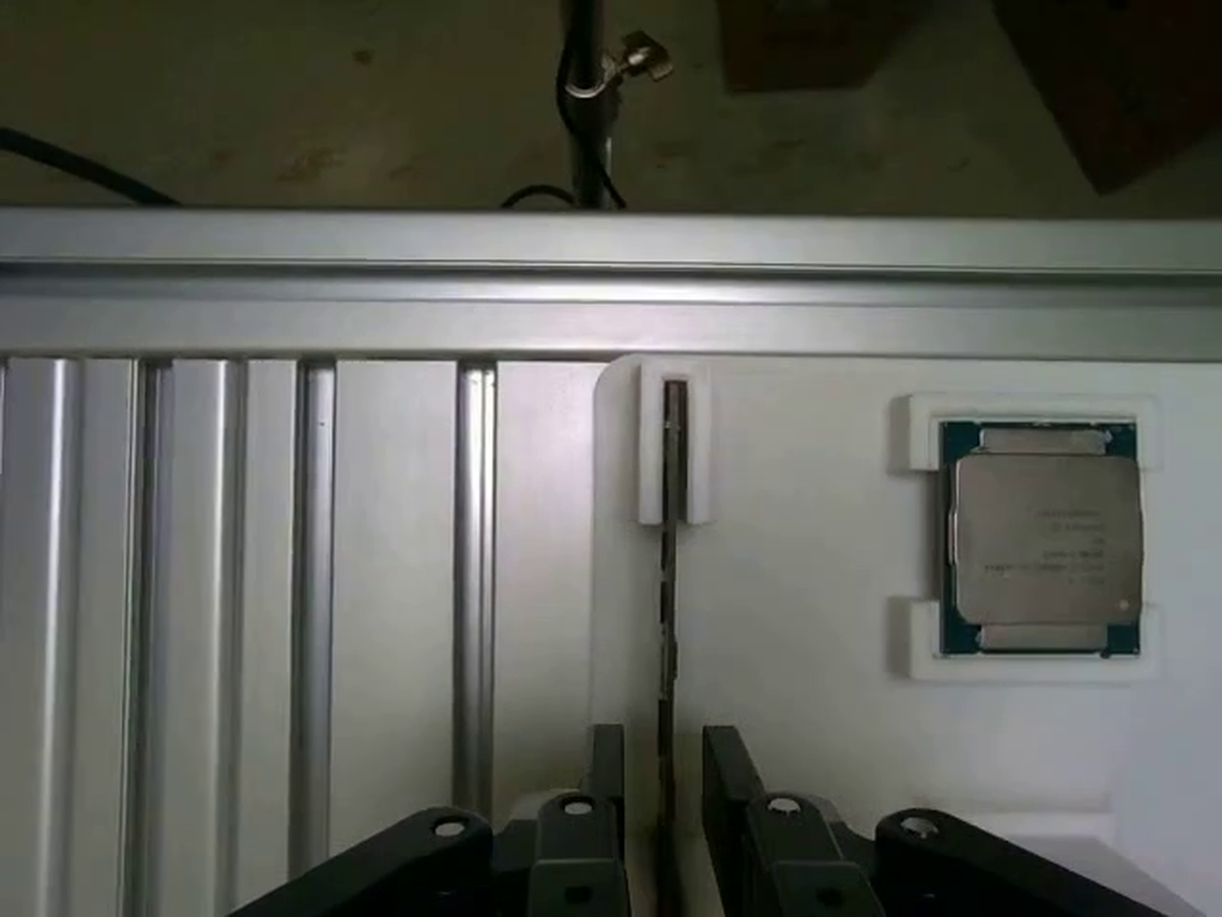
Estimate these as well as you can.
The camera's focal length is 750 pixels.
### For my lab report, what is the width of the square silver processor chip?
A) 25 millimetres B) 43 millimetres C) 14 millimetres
B

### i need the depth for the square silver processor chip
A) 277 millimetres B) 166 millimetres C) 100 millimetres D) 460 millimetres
B

